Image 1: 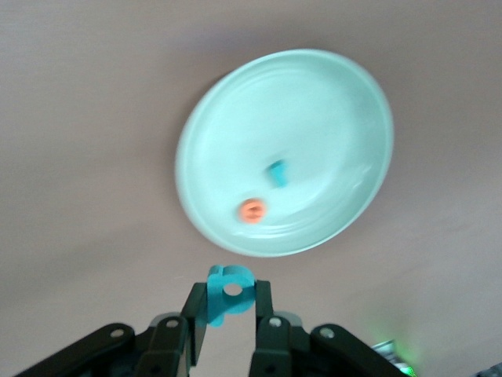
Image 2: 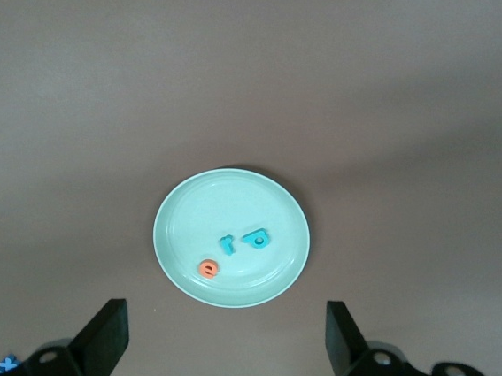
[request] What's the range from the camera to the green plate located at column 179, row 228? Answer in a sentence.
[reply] The camera is 45.2 centimeters from the green plate located at column 179, row 228.
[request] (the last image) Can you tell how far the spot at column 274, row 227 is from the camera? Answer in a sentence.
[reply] The spot at column 274, row 227 sits about 44.7 centimeters away.
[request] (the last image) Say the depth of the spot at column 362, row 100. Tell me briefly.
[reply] Close to 39.2 centimeters.
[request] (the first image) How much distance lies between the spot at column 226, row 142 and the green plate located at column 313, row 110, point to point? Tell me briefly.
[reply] 8.5 centimeters or so.
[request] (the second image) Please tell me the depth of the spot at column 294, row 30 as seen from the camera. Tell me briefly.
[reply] 37.0 centimeters from the camera.
